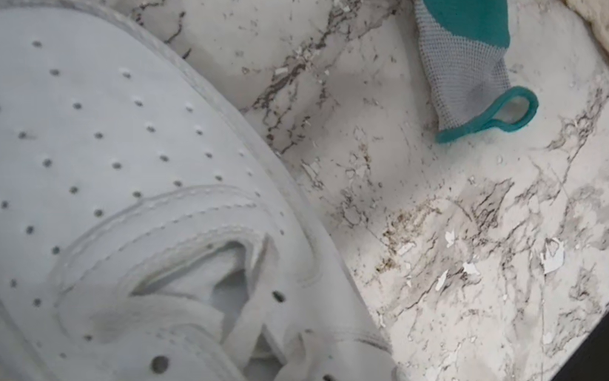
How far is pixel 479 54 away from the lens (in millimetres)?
268

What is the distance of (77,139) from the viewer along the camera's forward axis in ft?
0.472

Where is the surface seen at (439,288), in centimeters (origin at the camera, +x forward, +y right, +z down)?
(24.2, 6.8, 4.6)

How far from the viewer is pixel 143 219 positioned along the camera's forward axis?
0.450ft

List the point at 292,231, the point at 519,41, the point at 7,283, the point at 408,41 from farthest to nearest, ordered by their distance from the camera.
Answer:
the point at 519,41 → the point at 408,41 → the point at 292,231 → the point at 7,283

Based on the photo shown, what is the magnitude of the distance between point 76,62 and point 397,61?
150mm

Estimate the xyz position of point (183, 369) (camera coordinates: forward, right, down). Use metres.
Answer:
(0.121, -0.026, 0.038)

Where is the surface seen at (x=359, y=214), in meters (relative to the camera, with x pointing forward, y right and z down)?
(0.233, 0.027, 0.010)

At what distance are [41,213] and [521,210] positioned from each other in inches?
9.05

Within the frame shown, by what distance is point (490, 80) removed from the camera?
0.906 feet

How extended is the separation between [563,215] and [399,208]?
12.6 cm

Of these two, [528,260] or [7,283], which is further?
[528,260]

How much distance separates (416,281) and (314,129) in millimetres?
82

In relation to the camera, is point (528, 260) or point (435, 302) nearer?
point (435, 302)

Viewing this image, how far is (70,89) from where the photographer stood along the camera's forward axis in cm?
14.9

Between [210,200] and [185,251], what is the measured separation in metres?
0.015

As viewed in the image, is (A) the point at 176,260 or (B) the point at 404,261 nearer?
(A) the point at 176,260

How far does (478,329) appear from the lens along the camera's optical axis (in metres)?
0.247

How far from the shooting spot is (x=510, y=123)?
0.267 metres

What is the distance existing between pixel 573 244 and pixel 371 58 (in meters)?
0.168

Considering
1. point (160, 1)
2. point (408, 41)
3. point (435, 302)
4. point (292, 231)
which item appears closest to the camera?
point (292, 231)

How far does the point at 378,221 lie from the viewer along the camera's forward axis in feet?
0.775

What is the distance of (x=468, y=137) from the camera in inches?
10.55
